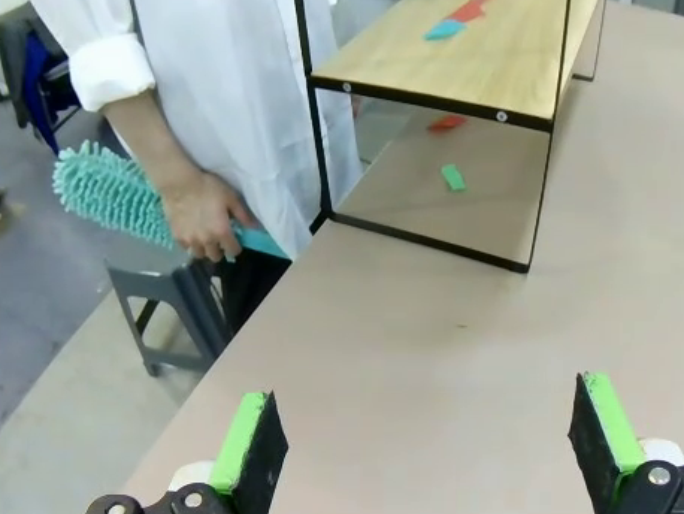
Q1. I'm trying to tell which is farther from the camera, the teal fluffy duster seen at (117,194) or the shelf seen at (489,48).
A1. The teal fluffy duster.

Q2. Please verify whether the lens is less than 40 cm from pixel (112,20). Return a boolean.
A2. False

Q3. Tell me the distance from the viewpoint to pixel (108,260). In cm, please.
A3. 125.0 cm.

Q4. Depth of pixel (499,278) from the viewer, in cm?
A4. 46.7 cm.

